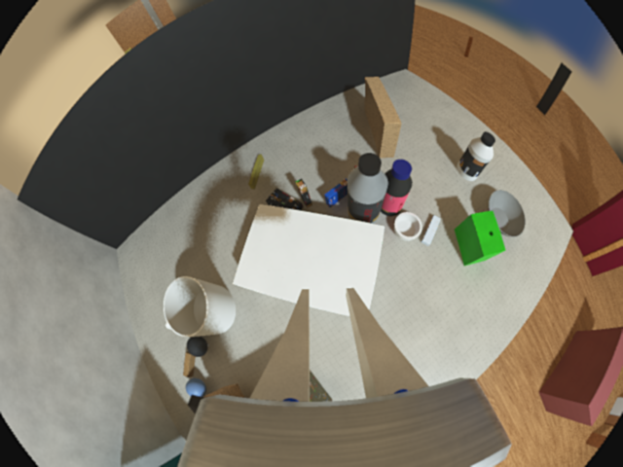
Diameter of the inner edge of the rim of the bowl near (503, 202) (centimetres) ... 10.2
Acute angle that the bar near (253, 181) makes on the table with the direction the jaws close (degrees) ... 80
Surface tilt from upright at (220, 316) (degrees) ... 0
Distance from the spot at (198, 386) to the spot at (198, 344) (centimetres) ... 8.6
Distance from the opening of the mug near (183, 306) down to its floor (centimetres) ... 8.6
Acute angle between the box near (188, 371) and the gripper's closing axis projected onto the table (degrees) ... 79
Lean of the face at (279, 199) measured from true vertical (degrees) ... 90
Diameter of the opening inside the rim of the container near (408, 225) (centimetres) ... 4.3
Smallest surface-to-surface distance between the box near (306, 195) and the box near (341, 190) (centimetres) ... 2.6
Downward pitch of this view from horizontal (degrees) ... 68
